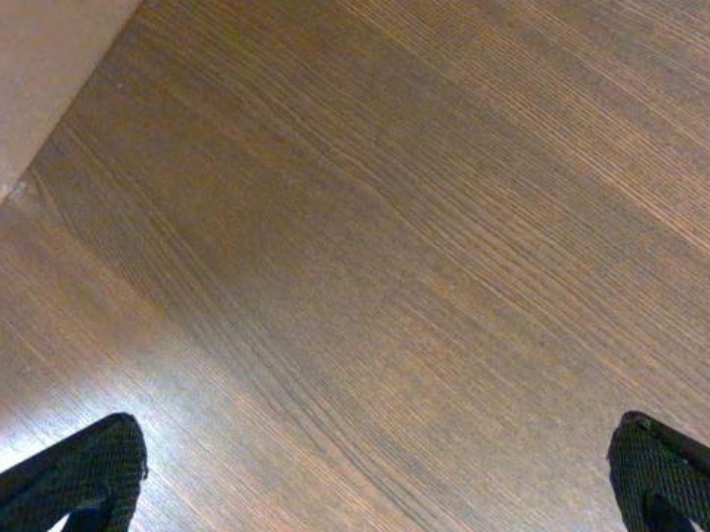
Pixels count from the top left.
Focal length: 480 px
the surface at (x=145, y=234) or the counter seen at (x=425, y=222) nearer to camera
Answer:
The counter seen at (x=425, y=222)
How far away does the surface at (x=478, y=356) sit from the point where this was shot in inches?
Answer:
Roughly 13.3 inches
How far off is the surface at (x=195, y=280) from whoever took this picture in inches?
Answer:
Roughly 15.6 inches
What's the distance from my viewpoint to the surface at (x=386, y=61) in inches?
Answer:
Roughly 14.6 inches
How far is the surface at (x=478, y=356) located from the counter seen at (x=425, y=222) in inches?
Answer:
Roughly 4.1 inches
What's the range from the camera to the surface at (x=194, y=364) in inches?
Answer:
Roughly 15.4 inches
